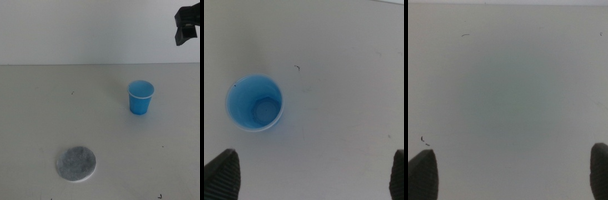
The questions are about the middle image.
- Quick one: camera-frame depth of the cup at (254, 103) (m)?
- approx. 0.377 m
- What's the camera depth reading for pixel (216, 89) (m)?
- approx. 0.378 m
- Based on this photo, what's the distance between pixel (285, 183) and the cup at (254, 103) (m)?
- approx. 0.126 m
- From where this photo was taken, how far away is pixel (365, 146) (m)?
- approx. 0.364 m
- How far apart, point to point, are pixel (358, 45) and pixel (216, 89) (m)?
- approx. 0.229 m
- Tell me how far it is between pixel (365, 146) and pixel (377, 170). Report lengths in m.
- approx. 0.036 m
